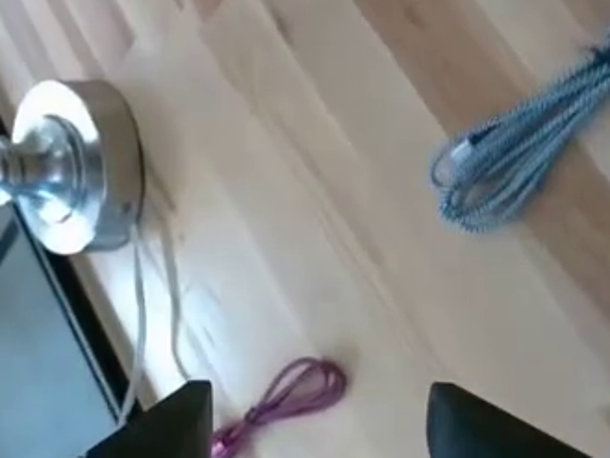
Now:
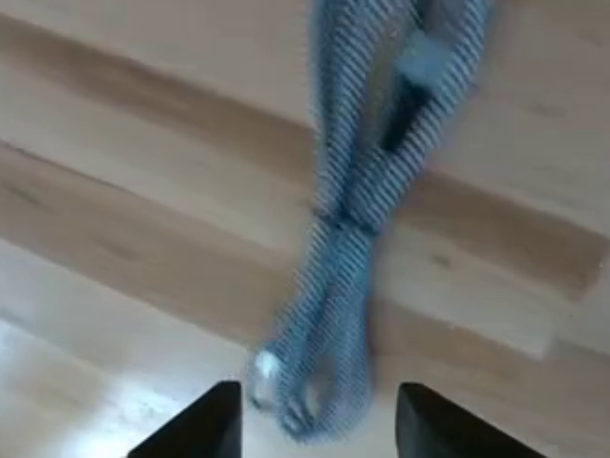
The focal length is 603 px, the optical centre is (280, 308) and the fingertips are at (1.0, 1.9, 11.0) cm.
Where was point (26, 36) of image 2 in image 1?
out of view
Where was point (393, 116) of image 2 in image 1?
out of view
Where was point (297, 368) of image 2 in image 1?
[476, 166]
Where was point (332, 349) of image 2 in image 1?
[513, 165]
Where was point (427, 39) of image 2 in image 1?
out of view
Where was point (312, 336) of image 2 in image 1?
[507, 146]
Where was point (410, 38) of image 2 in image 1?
out of view
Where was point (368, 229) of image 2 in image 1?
out of view
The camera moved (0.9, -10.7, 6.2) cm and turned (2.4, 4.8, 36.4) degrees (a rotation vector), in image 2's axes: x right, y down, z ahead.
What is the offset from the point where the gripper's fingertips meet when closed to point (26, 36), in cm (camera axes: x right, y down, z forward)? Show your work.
Same point in image 1: out of view, so can't triangulate
Estimated depth ≈ 19.5 cm
Right of the camera = (x − centre x) × depth ÷ focal length = (26 − 280) × 19.5 ÷ 603 = -8.2 cm
Down from the camera = (y − centre y) × depth ÷ focal length = (36 − 308) × 19.5 ÷ 603 = -8.8 cm
Offset = (right, down, depth) − fingertips = (-8.2, -8.8, 19.5) − (1.0, 1.9, 11.0) = (-9.2, -10.7, 8.5) cm
If I closed now, would that point be between the fingertips? no
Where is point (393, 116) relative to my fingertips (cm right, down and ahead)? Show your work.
Same point in image 1: out of view, so can't triangulate
Estimated depth ≈ 15.5 cm
Right of the camera = (x − centre x) × depth ÷ focal length = (393 − 280) × 15.5 ÷ 603 = 2.9 cm
Down from the camera = (y − centre y) × depth ÷ focal length = (116 − 308) × 15.5 ÷ 603 = -4.9 cm
Offset = (right, down, depth) − fingertips = (2.9, -4.9, 15.5) − (1.0, 1.9, 11.0) = (1.9, -6.8, 4.5) cm
If I closed now, would that point be between the fingertips? no
